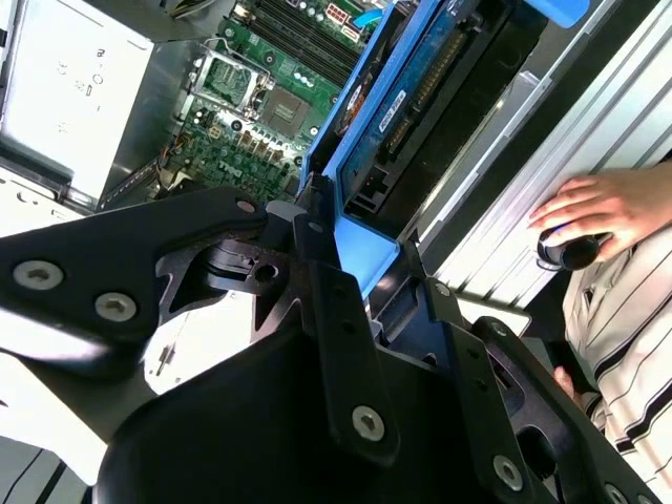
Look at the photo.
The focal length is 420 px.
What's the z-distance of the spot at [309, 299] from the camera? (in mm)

87

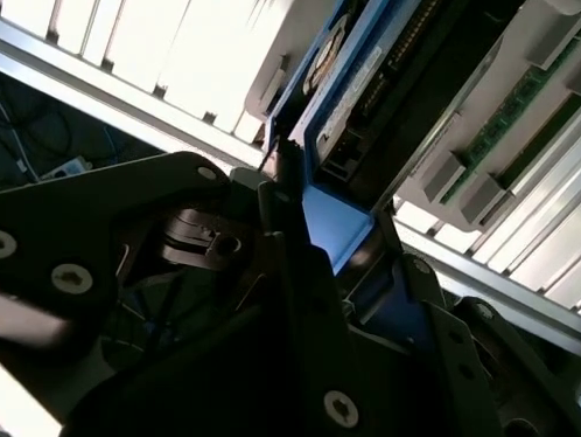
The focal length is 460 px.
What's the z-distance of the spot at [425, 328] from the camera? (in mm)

97

